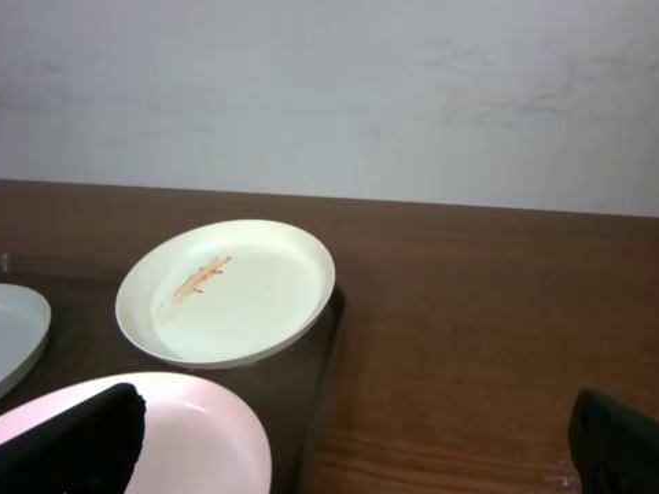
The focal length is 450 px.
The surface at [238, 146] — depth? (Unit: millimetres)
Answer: Depth: 634mm.
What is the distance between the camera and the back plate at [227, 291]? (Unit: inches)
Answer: Roughly 16.3in from the viewpoint.
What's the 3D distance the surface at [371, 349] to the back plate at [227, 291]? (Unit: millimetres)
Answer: Around 145mm.
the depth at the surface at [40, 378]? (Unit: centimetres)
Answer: About 34.6cm.
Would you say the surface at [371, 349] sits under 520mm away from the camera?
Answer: yes
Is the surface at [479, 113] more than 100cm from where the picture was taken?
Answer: no
